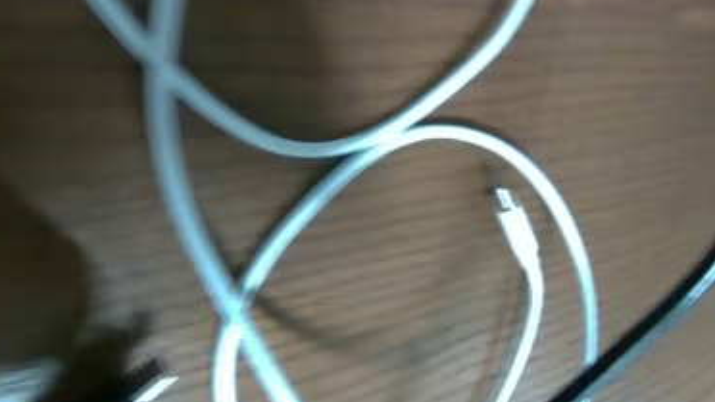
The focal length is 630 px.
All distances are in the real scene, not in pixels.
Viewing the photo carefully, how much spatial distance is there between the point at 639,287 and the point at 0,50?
218 mm

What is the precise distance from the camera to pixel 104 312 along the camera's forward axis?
107mm

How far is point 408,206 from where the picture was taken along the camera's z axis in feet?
0.490

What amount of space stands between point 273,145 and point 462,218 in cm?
6.1

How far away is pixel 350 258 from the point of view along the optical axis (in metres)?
0.141

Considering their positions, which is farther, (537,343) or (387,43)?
(537,343)

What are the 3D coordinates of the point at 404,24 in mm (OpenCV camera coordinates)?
(10, -38, 137)

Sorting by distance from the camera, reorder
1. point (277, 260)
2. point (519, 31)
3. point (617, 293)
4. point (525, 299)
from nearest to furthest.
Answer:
point (277, 260), point (519, 31), point (525, 299), point (617, 293)

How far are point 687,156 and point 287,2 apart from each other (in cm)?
17.6

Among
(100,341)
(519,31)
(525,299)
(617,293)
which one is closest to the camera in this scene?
(100,341)

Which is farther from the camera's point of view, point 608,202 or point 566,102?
point 608,202

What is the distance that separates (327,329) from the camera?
5.58 inches

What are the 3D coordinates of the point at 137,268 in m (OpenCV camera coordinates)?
(-0.040, 0.012, 0.110)

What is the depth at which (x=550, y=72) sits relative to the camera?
172mm

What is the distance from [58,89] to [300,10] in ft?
0.154

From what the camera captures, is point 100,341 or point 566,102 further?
point 566,102

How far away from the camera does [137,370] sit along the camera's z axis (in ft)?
0.373

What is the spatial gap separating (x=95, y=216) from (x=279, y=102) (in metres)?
0.041

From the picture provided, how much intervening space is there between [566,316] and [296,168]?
12.1cm

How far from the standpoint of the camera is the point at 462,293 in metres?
0.169

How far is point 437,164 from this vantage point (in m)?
0.152

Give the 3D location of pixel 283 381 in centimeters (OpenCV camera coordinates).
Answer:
(-1.7, 4.0, 13.6)

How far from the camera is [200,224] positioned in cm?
11.6
